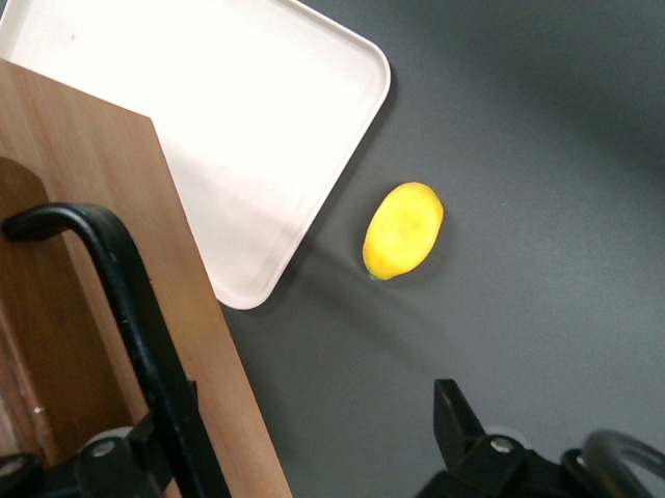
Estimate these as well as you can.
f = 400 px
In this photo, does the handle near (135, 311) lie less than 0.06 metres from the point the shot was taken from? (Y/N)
N.
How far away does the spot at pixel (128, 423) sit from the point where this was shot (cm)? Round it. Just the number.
14
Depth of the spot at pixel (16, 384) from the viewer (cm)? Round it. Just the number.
11
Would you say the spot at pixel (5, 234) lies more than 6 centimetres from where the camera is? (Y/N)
Y.
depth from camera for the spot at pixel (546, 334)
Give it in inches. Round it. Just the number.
14
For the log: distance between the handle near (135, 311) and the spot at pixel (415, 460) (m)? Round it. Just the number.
0.35
